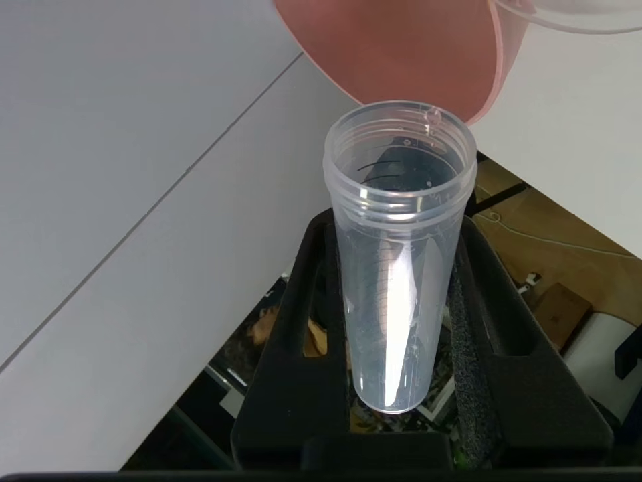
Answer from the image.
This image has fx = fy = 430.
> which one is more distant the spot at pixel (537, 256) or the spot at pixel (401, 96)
Between the spot at pixel (537, 256) and the spot at pixel (401, 96), the greater distance from the camera belongs to the spot at pixel (537, 256).
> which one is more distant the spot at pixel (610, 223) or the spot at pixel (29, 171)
Between the spot at pixel (610, 223) and the spot at pixel (29, 171), the greater distance from the camera belongs to the spot at pixel (610, 223).
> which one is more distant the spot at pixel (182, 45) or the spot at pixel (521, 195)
Between the spot at pixel (182, 45) and the spot at pixel (521, 195), the greater distance from the camera belongs to the spot at pixel (521, 195).
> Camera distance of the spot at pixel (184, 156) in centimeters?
In camera coordinates, the spot at pixel (184, 156) has a depth of 37.6 centimetres.
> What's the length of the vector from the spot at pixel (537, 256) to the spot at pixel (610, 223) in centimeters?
The vector from the spot at pixel (537, 256) to the spot at pixel (610, 223) has a length of 200.2 centimetres.
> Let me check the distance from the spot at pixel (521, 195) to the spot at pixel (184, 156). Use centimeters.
The actual distance between the spot at pixel (521, 195) and the spot at pixel (184, 156) is close to 173.5 centimetres.
